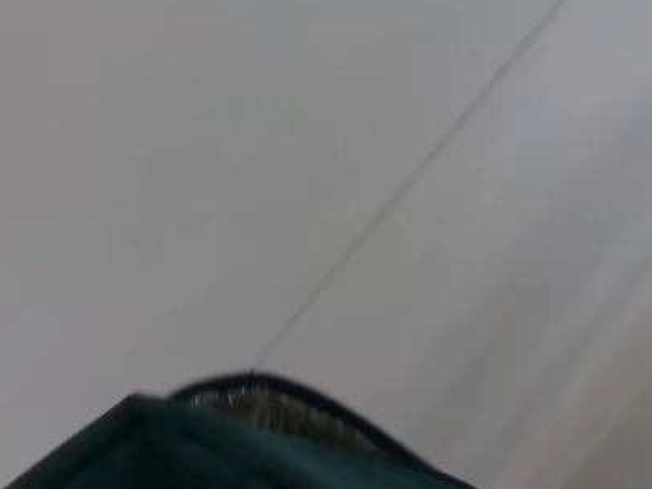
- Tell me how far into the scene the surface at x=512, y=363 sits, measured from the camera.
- 1073 millimeters
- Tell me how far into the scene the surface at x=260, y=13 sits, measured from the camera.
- 496 millimeters
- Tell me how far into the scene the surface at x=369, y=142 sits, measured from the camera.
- 627 millimeters
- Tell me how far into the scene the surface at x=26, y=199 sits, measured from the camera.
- 458 millimeters
